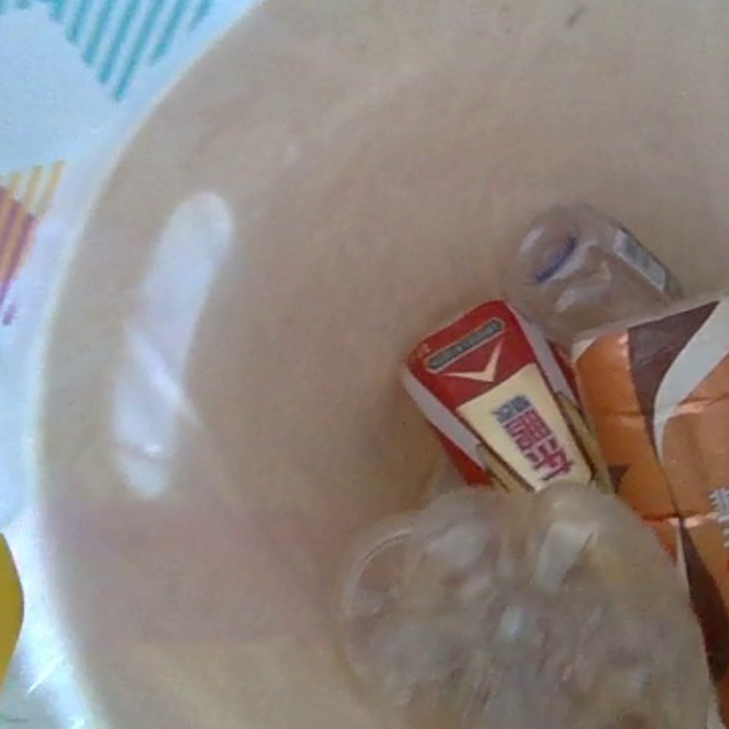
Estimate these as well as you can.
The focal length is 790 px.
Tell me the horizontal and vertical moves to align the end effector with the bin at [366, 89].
Jog 0.012 m to the left and 0.013 m up.

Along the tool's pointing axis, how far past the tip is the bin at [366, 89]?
The bin at [366, 89] is 0.186 m ahead.

